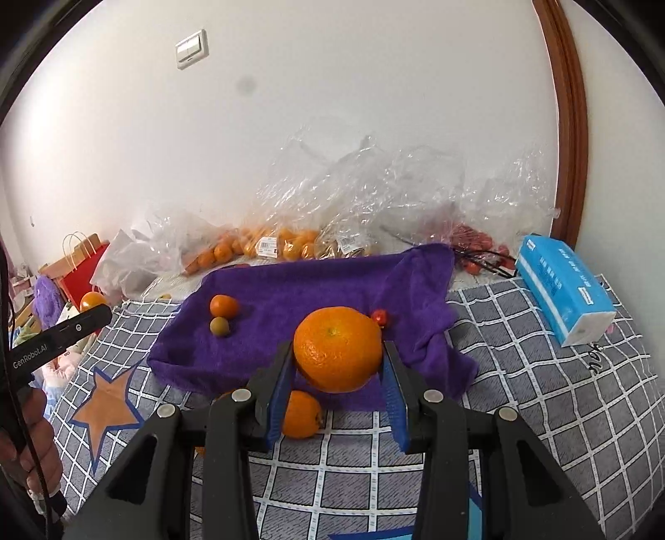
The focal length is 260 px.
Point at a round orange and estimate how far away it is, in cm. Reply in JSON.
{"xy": [338, 349], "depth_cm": 10.1}
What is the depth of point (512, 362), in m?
0.214
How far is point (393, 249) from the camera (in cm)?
40.5
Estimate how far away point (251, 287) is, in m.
0.386
